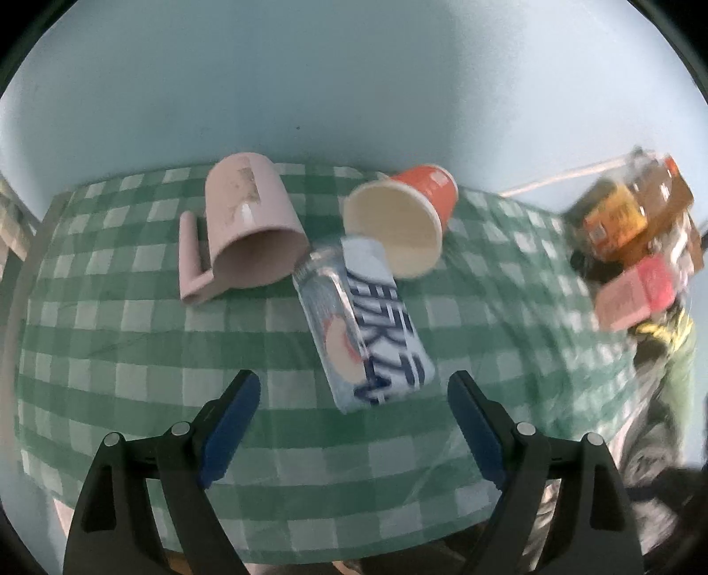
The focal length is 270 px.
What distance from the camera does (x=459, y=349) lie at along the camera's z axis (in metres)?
0.23

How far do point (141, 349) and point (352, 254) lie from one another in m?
0.19

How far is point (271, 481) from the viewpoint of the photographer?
157 millimetres

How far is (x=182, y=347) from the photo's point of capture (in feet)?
0.59

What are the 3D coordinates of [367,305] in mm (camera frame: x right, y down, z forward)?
(9, 4, 153)

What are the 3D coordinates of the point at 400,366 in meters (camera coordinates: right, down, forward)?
(0.026, 0.037, 0.143)

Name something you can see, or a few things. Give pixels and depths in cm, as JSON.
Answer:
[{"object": "green checked tablecloth", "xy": [132, 353], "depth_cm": 16.7}, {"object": "pink mug", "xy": [247, 226], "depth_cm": 15.4}, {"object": "orange paper cup", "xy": [403, 220], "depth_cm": 19.7}, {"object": "bottle", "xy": [367, 327], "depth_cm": 14.7}]

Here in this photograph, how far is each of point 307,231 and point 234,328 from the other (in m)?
0.11

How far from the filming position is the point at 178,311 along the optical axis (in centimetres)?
19.1

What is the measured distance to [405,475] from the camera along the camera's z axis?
0.18 m

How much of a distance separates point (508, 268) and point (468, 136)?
166 mm

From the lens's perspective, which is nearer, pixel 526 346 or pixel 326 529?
pixel 326 529

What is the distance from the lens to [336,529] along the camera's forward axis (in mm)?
148

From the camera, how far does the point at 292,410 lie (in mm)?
183

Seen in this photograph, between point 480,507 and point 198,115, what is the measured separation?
471 mm

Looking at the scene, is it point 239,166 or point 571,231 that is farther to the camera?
point 571,231

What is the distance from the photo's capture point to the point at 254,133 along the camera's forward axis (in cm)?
24.1

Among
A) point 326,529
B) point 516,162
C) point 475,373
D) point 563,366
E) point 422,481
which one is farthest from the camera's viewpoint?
point 516,162
